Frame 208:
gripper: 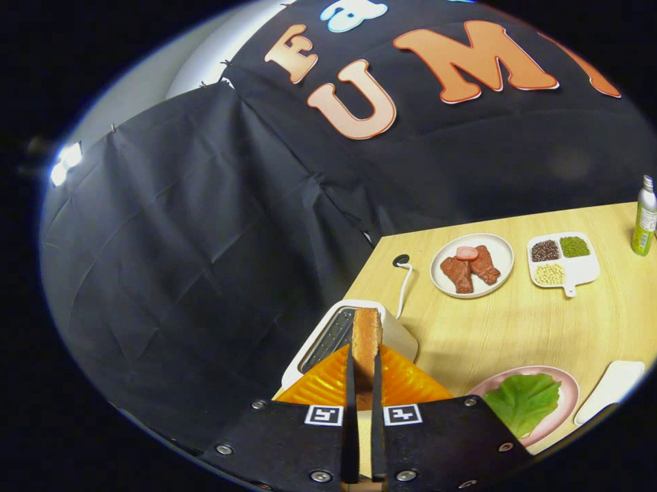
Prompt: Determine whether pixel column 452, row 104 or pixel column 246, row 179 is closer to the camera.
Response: Pixel column 452, row 104

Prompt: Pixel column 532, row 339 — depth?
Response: About 0.220 metres

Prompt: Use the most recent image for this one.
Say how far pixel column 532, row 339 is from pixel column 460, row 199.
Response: About 0.574 metres

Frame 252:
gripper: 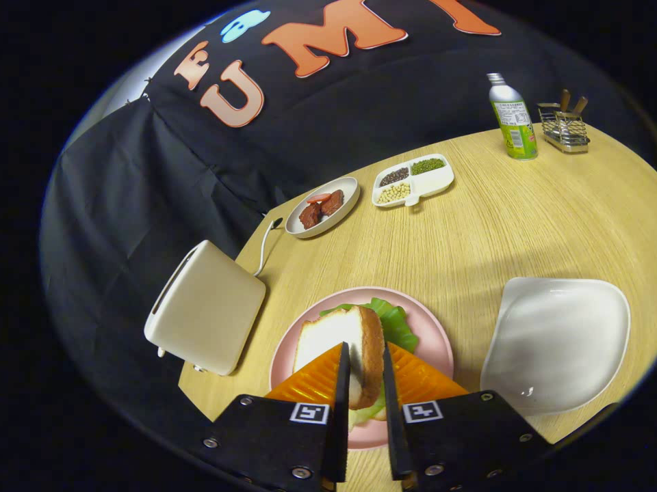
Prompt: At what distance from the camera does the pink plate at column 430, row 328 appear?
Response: About 0.175 metres

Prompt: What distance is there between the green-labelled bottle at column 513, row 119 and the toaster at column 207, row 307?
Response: About 0.562 metres

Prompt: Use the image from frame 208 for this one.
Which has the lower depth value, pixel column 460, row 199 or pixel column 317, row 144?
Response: Pixel column 460, row 199

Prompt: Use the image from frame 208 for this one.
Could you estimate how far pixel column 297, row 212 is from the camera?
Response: About 0.982 metres

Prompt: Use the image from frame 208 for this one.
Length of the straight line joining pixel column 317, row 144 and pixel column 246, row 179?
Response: About 0.343 metres

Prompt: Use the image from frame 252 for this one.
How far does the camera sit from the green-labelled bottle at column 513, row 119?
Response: About 0.193 metres

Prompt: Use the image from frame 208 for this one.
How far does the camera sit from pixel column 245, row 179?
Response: About 0.878 metres

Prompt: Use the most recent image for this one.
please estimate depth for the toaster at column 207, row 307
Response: About 0.292 metres

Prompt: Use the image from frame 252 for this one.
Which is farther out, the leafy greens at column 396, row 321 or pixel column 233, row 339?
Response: Pixel column 233, row 339

